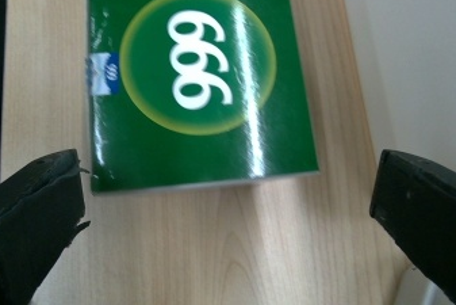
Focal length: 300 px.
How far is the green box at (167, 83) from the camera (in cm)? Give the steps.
Real size ≈ 7.4 cm
Endpoints: (90, 86), (302, 80)
Size in pixels = √((302 − 90)² + (86 − 80)²) = 212 px
Distance from the camera = focal length × real size ÷ size in pixels = 300 × 7.4 ÷ 212 = 10.5 cm
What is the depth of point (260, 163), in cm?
9.7
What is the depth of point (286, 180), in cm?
17.2
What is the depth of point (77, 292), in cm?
15.4
